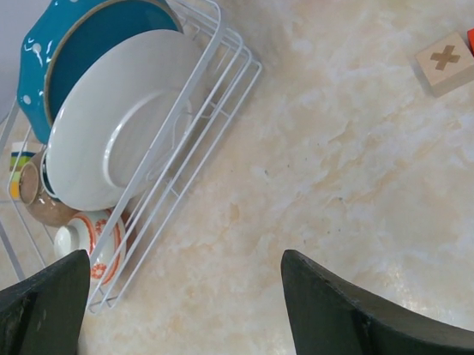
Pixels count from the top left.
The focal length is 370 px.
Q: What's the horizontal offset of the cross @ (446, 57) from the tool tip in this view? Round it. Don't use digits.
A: Right: nineteen centimetres.
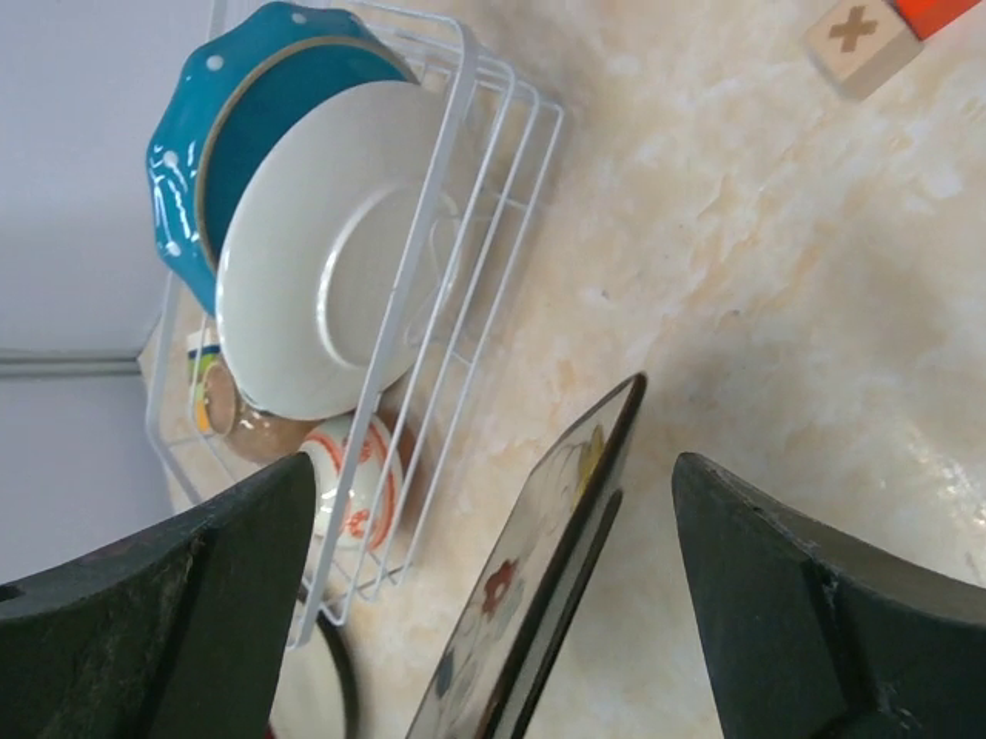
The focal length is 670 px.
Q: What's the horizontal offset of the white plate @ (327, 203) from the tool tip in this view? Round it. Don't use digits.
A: Left: eight centimetres.
